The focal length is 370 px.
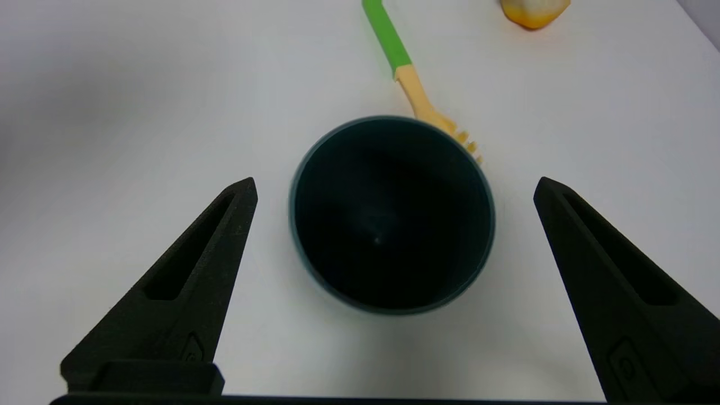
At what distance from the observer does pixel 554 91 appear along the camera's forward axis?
1.075 feet

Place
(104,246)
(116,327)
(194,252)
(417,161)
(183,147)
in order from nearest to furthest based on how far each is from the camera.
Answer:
(116,327)
(194,252)
(417,161)
(104,246)
(183,147)

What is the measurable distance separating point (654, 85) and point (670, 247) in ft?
0.55

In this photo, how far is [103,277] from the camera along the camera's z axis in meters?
0.20

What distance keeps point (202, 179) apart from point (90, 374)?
0.624 ft

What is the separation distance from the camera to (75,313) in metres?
0.20

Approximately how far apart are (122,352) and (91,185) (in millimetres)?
202

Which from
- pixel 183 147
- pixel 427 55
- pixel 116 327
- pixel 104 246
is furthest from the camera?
pixel 427 55

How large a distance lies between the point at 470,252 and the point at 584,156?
0.696 feet

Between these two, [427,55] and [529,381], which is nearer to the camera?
[529,381]

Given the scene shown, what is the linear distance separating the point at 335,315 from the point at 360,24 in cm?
24.4

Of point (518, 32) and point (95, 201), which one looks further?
point (518, 32)

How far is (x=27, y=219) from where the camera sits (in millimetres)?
208

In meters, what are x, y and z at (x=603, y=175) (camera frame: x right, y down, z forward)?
(0.198, -0.026, 0.298)

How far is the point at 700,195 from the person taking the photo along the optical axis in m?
0.30

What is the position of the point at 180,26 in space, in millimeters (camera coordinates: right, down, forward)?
(-140, -139, 278)

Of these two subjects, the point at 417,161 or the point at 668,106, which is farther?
the point at 668,106

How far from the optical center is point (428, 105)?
11.14 inches

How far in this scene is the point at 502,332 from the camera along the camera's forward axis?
23.6cm

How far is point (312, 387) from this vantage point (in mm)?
205

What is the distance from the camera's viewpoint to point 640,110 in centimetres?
33.3

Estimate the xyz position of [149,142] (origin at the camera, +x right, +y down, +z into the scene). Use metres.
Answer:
(-0.140, -0.043, 0.239)

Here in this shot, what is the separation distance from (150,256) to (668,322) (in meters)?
0.23
